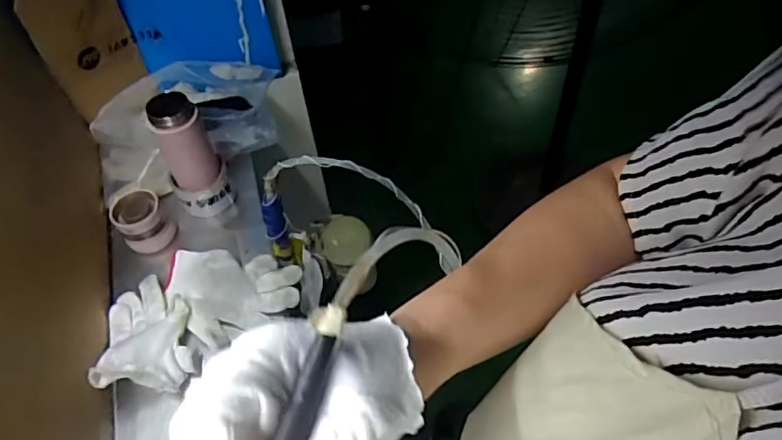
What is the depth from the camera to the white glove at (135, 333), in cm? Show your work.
Edges: (154, 274), (154, 389)
Actual size across the line of sight ≈ 13.7 cm
Size in the image = 389 − 274 = 115 px
Focal length ≈ 550 px
Distance = focal length × actual size / size in the image = 550 × 13.7 / 115 = 65.5 cm
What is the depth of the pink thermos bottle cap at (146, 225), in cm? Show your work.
Edges: (120, 193), (160, 251)
Actual size across the line of sight ≈ 9.7 cm
Size in the image = √((160 − 120)² + (251 − 193)²) = 70 px
Distance = focal length × actual size / size in the image = 550 × 9.7 / 70 = 76.2 cm
